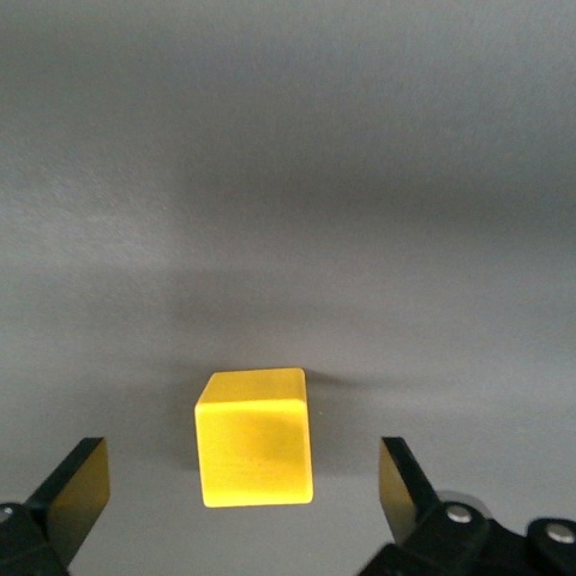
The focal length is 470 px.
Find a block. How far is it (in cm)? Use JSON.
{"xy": [251, 437], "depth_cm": 19.6}
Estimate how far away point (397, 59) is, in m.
0.223
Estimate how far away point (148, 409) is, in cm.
25.1
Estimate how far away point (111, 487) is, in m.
0.257
